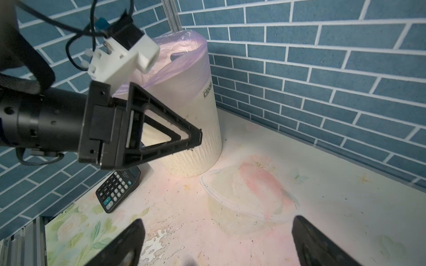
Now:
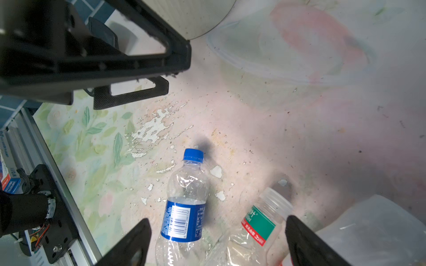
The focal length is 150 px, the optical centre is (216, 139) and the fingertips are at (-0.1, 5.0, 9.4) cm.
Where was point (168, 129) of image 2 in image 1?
[164, 249]
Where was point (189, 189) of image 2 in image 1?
out of view
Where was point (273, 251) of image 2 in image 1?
out of view
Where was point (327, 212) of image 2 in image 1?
out of view
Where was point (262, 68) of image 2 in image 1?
[234, 204]
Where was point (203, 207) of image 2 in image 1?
out of view
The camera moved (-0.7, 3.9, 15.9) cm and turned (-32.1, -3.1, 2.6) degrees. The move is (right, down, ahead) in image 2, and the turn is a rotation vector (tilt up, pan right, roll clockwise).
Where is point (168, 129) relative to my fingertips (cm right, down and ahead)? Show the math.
Match in image 1: (164, 249)
Lens distortion: small, but non-square pixels can throw off triangulation
Depth by eye ≈ 28.5 cm
Right of the camera ≈ -9.1 cm
Down from the camera ≈ -1.7 cm
From the fingertips = (right, down, depth) − fingertips = (-9.1, -1.7, 28.5) − (-0.1, 5.0, 9.4) = (-9.0, -6.7, 19.1) cm
Between the fingers? no
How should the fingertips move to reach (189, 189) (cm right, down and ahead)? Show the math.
Match in image 1: out of view, so can't triangulate
Depth by eye ≈ 20.2 cm
Right of the camera ≈ -3.6 cm
Down from the camera ≈ 6.3 cm
From the fingertips = (right, down, depth) − fingertips = (-3.6, 6.3, 20.2) − (-0.1, 5.0, 9.4) = (-3.5, 1.3, 10.8) cm
Between the fingers? no
